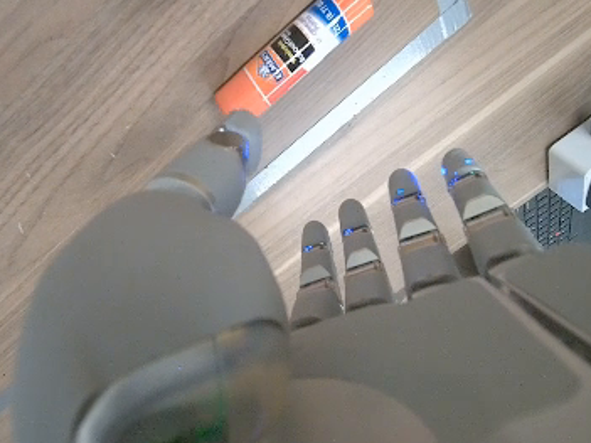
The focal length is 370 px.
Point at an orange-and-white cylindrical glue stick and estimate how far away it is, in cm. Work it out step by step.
Pixel: (335, 16)
Opposite edges: (280, 34), (310, 68)
Size in the image = √((310 - 280)² + (68 - 34)²) = 45 px
Physical size ≈ 2.5 cm
Depth = focal length × physical size / size in the image = 370 × 2.5 / 45 = 20.6 cm
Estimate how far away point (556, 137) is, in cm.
38.7
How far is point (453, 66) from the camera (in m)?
0.291
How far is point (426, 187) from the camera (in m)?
0.367
